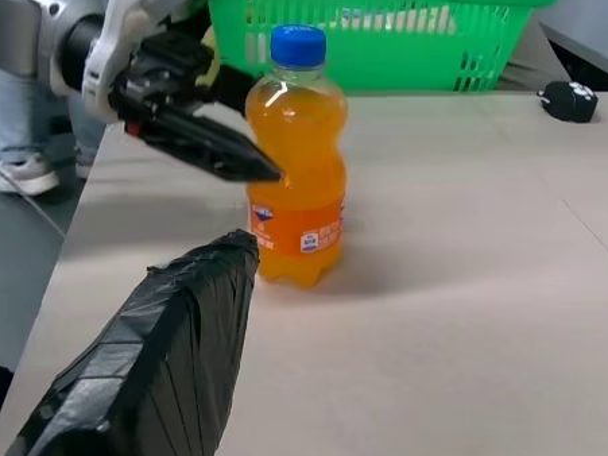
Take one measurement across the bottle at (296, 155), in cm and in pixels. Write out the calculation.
True size ≈ 15.2 cm
Edges: (296, 26), (296, 283)
Apparent size = 283 - 26 = 257 px
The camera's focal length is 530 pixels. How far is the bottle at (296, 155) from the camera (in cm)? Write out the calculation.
Depth = focal length × true size / apparent size = 530 × 15.2 / 257 = 31.3 cm
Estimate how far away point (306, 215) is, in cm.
31.3
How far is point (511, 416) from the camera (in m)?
0.270
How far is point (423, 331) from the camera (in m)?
0.313
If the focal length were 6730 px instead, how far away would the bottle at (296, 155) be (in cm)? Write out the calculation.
Depth = focal length × true size / apparent size = 6730 × 15.2 / 257 = 398.0 cm
